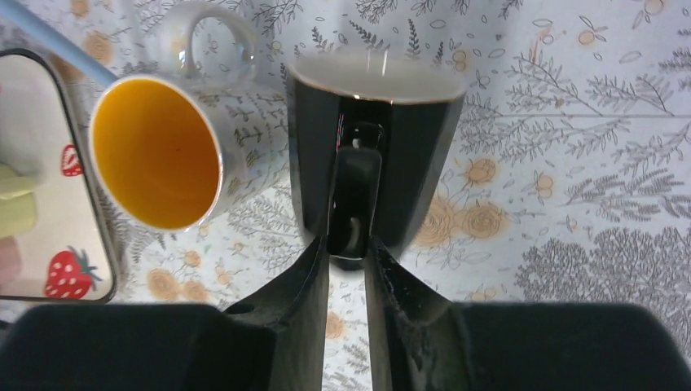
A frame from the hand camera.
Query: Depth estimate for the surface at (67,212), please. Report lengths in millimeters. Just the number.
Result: 379
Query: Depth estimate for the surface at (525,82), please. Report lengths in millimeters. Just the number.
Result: 240
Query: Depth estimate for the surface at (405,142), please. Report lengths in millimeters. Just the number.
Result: 149
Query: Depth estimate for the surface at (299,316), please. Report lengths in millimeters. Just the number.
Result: 69
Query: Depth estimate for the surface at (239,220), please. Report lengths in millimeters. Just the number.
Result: 329
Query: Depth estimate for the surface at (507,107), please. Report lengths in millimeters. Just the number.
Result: 247
